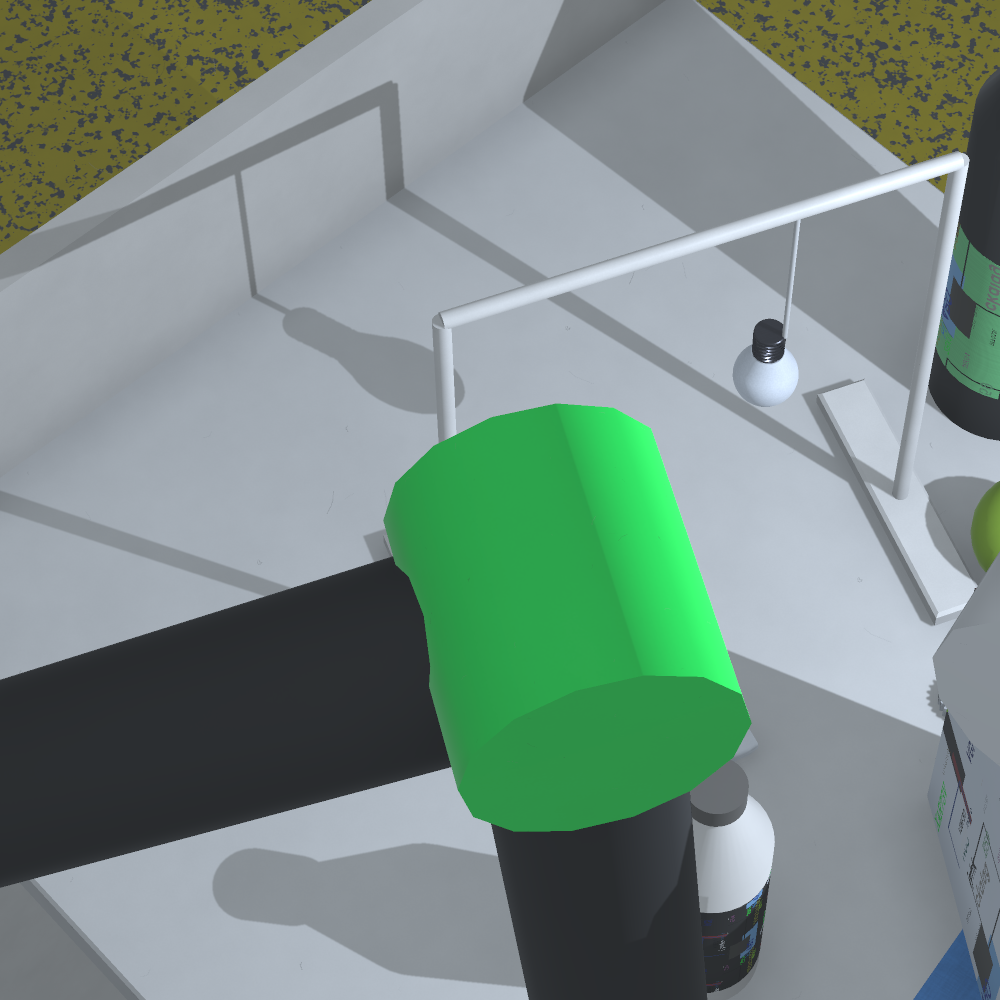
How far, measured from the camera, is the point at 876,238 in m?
1.803

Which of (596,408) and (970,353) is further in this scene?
(970,353)

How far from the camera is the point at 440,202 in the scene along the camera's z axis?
5.980ft

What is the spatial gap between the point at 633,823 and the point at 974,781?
642 mm

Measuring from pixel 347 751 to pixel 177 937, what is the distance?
0.755 m

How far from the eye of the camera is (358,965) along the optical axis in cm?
155.3

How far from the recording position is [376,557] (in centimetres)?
168.7

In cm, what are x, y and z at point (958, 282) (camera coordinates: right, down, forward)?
(24.9, -11.8, 164.0)

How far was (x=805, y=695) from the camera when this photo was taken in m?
1.635

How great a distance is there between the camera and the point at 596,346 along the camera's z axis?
1.763m

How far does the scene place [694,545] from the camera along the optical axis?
5.538 feet

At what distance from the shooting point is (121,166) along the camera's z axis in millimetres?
2872

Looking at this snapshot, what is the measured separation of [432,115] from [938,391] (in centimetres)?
34.3

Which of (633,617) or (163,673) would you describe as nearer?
(633,617)

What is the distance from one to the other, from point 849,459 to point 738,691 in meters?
0.933

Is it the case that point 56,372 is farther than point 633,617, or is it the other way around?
point 56,372

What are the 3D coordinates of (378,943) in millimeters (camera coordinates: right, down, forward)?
(-63, 229, 1559)

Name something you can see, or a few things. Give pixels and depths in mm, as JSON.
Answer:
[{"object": "bulb", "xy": [766, 367], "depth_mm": 1526}]
